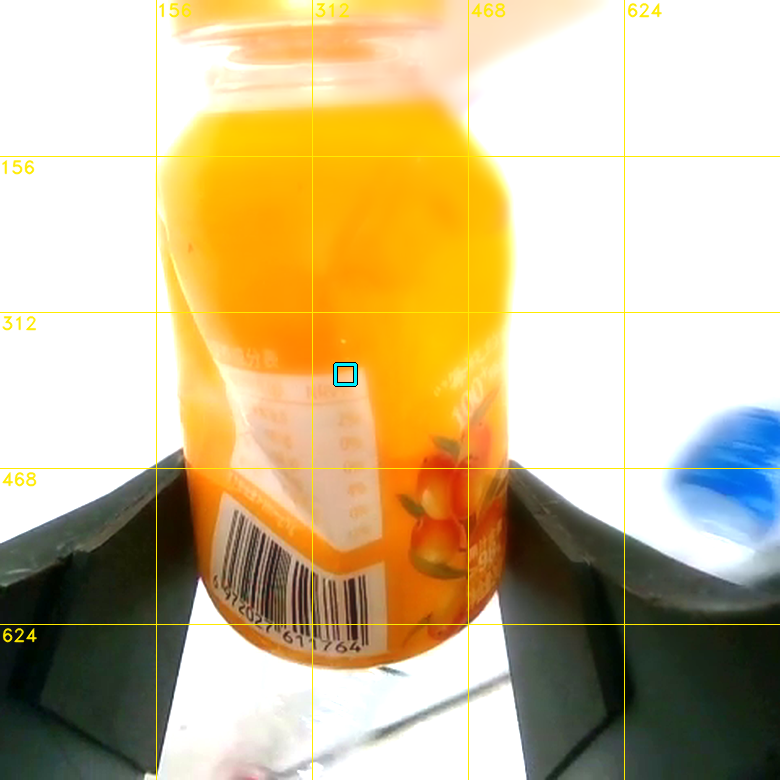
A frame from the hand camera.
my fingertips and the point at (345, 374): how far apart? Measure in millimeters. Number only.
66

